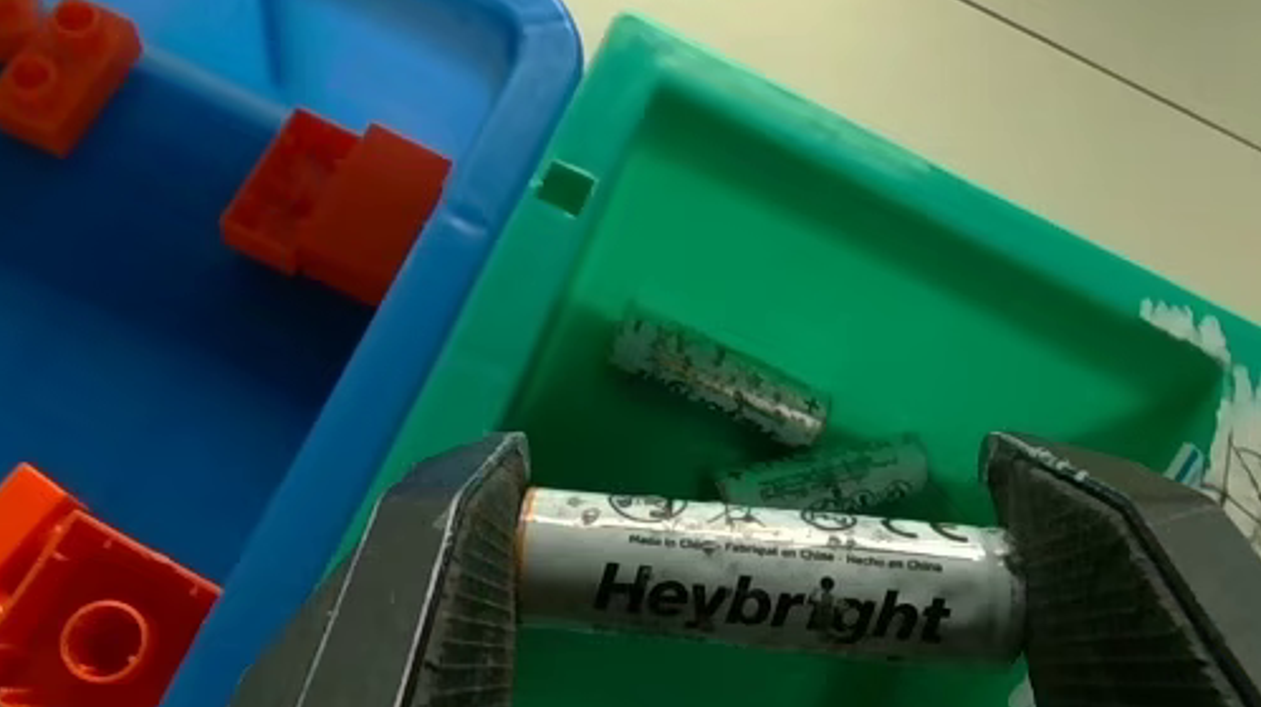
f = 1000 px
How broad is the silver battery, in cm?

1.3cm

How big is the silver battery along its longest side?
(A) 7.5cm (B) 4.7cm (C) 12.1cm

(B) 4.7cm

